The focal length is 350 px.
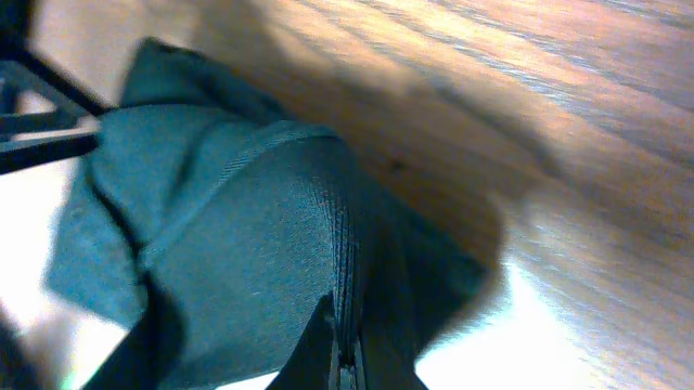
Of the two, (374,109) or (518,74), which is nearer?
(518,74)

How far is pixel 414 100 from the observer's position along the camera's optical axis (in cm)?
14.1

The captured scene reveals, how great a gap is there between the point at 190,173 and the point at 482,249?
0.112 metres

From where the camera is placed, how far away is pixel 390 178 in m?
0.148

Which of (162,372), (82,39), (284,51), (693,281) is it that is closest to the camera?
(693,281)

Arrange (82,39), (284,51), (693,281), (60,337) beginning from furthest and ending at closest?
(60,337) > (82,39) > (284,51) > (693,281)

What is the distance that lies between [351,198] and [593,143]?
79 millimetres

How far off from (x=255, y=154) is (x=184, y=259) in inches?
2.09

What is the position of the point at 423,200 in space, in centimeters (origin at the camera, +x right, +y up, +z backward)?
(3.2, -0.3, -14.1)

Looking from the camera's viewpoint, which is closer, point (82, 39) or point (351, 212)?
point (351, 212)

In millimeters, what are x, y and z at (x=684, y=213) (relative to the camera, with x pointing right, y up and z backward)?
(98, -6, -100)

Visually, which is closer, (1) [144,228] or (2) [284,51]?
(1) [144,228]

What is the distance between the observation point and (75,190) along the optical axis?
0.529ft

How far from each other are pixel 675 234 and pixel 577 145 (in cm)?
3.6

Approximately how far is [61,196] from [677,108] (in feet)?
1.355

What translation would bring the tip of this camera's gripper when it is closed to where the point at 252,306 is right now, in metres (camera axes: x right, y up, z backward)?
(-0.032, -0.005, -0.029)

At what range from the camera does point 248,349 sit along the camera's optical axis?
0.126 metres

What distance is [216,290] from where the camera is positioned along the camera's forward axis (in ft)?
0.430

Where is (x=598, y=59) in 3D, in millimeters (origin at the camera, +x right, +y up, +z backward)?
(80, 42, -109)

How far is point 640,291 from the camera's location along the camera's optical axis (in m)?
0.106

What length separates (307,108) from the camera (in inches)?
6.64

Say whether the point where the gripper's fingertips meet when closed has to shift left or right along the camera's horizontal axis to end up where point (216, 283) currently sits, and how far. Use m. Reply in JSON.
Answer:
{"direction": "left", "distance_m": 0.047}

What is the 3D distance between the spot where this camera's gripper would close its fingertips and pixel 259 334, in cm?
4.4

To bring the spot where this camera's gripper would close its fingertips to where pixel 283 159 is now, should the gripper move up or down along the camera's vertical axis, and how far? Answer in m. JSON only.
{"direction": "up", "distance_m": 0.046}

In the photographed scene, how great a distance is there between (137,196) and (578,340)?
170 mm

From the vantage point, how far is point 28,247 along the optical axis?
36.2 cm

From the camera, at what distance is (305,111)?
17.0cm
